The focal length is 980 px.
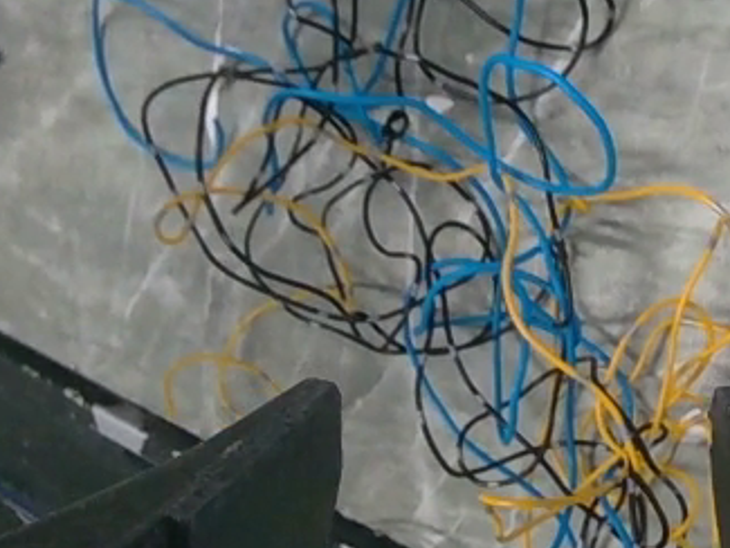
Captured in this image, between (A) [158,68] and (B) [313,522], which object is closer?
(B) [313,522]

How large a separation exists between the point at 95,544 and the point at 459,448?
19.7cm

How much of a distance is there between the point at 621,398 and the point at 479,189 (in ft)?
0.212

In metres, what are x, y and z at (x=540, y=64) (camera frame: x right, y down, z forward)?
(0.043, -0.051, 0.233)

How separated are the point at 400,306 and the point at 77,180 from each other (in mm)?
147

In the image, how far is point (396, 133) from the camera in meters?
0.266

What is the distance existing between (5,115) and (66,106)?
38 mm

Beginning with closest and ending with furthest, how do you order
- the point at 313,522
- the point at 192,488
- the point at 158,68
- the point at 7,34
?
1. the point at 192,488
2. the point at 313,522
3. the point at 158,68
4. the point at 7,34

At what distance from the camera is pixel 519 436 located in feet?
0.853

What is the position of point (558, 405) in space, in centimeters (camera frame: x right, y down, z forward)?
(5.1, 3.4, 25.0)

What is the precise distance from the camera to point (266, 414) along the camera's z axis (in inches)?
5.07

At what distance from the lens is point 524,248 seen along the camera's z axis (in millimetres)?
248

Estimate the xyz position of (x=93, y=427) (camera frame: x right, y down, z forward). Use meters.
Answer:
(-0.099, 0.058, 0.391)

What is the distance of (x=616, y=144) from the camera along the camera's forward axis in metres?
0.226

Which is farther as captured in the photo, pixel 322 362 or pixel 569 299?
pixel 322 362

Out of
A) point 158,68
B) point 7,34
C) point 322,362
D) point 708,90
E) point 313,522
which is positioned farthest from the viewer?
point 7,34

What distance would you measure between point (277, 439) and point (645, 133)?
5.40 inches

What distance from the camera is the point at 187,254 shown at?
0.338m

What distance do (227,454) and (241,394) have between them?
0.735 feet

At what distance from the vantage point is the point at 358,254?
28.8 cm

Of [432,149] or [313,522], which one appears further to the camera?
[432,149]

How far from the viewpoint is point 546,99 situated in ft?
0.777

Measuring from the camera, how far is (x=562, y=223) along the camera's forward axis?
239 mm
